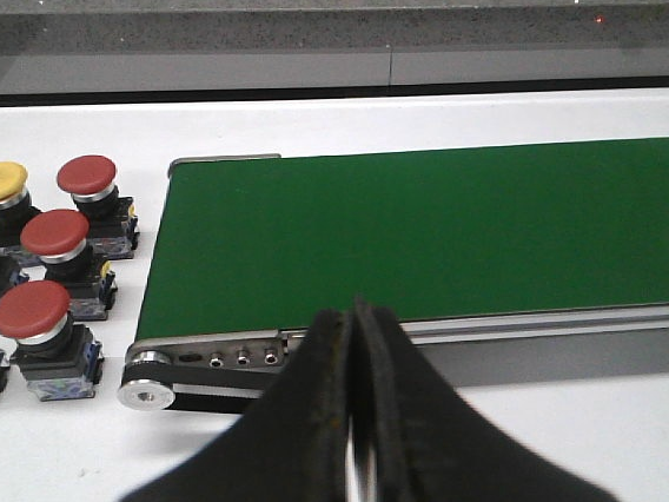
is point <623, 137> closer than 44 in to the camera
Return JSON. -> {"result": true}
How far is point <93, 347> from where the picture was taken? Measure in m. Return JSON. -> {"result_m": 0.365}
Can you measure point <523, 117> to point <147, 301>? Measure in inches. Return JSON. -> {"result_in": 16.0}
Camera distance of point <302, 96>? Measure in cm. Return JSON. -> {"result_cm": 59.2}
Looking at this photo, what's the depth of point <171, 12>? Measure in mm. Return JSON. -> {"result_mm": 518}
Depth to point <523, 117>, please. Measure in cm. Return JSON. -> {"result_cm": 56.3}
